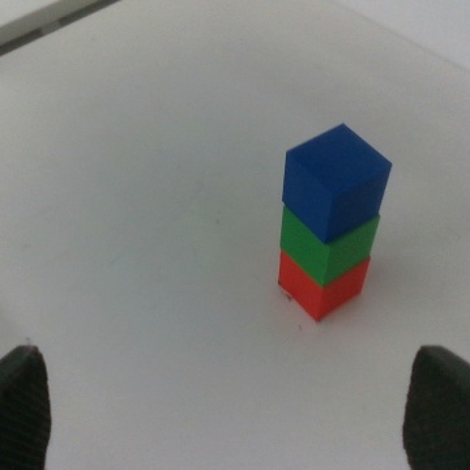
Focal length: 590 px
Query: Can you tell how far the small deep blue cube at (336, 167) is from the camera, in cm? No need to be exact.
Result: 38 cm
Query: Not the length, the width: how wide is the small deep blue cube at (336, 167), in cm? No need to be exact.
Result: 7 cm
